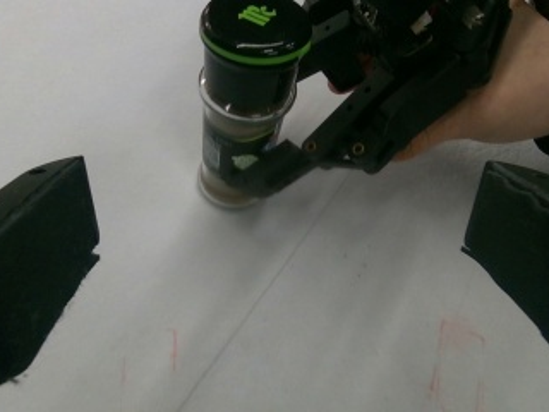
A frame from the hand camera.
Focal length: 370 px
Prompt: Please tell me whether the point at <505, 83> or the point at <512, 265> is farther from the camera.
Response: the point at <505, 83>

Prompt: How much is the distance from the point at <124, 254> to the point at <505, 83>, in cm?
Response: 19.8 centimeters

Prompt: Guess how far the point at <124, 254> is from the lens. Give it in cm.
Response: 19.1 centimeters

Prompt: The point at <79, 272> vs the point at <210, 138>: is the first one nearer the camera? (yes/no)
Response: yes

